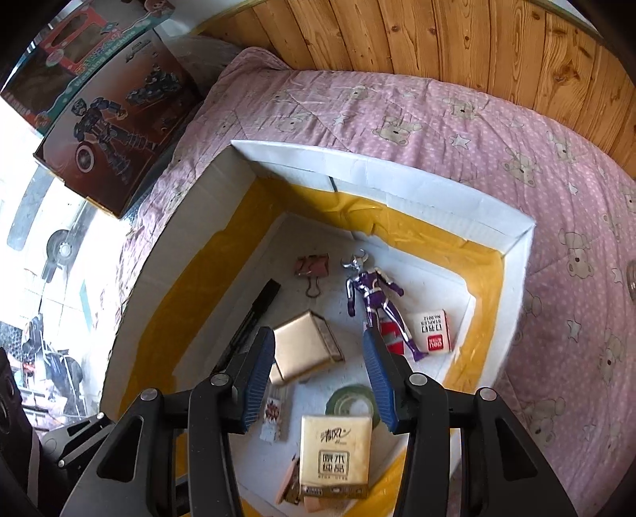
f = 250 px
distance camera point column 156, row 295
roughly 16.6 cm

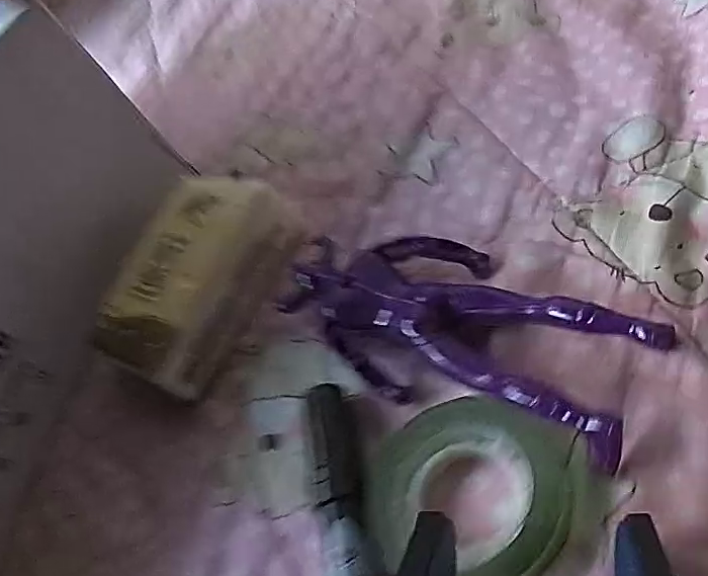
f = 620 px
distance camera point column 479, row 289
roughly 15.8 cm

